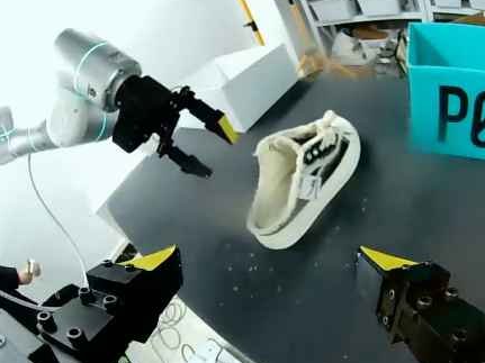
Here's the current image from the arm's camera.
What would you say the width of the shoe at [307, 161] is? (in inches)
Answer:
About 5.4 in
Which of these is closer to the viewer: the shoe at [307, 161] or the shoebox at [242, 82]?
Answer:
The shoe
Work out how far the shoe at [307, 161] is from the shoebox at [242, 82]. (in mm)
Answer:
About 349 mm
